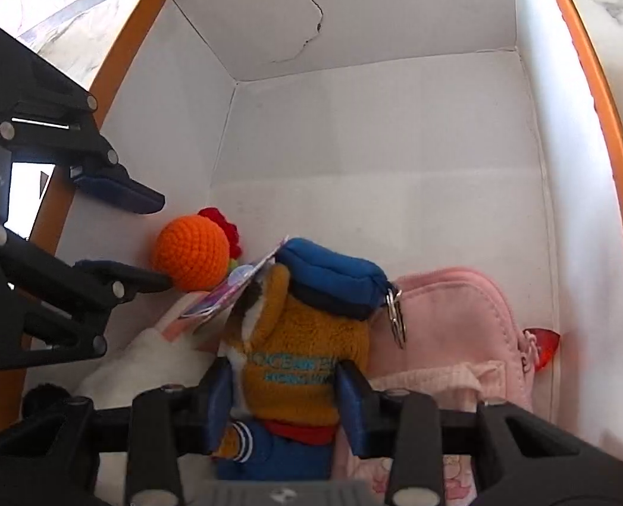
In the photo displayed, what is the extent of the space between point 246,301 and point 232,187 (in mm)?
144

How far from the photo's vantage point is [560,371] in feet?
0.558

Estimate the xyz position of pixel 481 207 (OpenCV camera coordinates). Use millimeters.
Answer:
(88, -24, 218)

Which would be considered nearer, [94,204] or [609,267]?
[609,267]

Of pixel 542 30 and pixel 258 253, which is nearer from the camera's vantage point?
pixel 542 30

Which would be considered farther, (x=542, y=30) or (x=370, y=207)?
(x=370, y=207)

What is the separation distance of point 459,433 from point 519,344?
0.261 feet

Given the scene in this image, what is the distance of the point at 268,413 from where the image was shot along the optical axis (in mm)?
148

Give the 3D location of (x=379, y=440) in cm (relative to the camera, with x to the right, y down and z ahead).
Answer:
(1.5, 4.1, 9.2)

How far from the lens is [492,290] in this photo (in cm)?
16.2

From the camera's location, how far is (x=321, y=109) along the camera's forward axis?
28.0cm

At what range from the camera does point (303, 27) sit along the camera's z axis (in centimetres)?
26.0

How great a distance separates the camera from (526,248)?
0.202m

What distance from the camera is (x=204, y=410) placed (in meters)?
0.092

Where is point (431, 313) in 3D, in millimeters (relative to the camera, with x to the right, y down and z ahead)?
(47, 23, 169)

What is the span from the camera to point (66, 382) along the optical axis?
0.165 meters

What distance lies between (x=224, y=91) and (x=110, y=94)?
0.379ft

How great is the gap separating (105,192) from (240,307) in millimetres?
84

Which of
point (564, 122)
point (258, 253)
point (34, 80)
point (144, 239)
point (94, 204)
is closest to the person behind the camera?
point (34, 80)

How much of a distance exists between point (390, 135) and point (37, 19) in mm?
2463

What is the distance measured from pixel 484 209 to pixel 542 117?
0.062 meters

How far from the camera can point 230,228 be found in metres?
0.244

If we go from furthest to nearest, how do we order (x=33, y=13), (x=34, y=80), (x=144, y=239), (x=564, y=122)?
(x=33, y=13)
(x=144, y=239)
(x=564, y=122)
(x=34, y=80)
